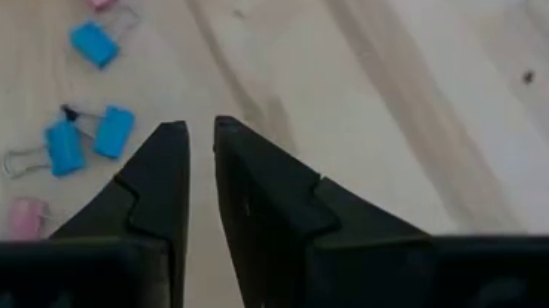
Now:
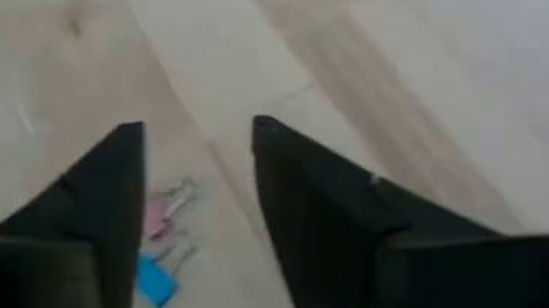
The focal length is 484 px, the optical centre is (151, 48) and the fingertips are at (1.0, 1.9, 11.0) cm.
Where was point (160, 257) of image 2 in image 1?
[105, 25]
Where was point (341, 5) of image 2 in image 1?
out of view
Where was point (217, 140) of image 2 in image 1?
out of view
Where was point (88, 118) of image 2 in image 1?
out of view
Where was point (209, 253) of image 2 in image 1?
[152, 31]
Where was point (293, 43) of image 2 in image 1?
out of view
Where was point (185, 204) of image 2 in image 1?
out of view
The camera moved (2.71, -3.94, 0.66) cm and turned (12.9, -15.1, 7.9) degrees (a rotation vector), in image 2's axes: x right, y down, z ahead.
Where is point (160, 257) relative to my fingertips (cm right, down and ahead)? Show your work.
Match in image 1: (105, 25)
Lens distortion: small
Without the rotation = (105, 25) rotated by (-12.9, 15.1, -7.9) degrees = (239, 133)
Parallax in y = 133 - 257 = -124 px
Pixels from centre = 133 - 48 = 85 px
Depth = (focal length * move down - pixels from centre * move ahead) / parallax = (484 * (-3.94) - 85 * 0.66) / (-124) = (-1906.96 - 56.1) / (-124) = -1963.06 / (-124) = 15.8 cm
Right of the camera = (x - centre x) * depth / focal length = (160 - 151) * 15.8 / 484 = 0.3 cm
Down from the camera = (y - centre y) * depth / focal length = (257 - 48) * 15.8 / 484 = 6.8 cm
Offset = (right, down, depth) - fingertips = (0.3, 6.8, 15.8) - (1.0, 1.9, 11.0) = (-0.7, 4.9, 4.8) cm
Between the fingers? no
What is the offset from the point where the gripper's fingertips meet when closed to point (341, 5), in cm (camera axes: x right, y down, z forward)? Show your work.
Match in image 1: out of view, so can't triangulate
Estimated depth: about 19.5 cm
Right of the camera = (x - centre x) * depth / focal length = (341 - 151) * 19.5 / 484 = 7.7 cm
Down from the camera = (y - centre y) * depth / focal length = (5 - 48) * 19.5 / 484 = -1.7 cm
Offset = (right, down, depth) - fingertips = (7.7, -1.7, 19.5) - (1.0, 1.9, 11.0) = (6.7, -3.6, 8.5) cm
Between the fingers? no
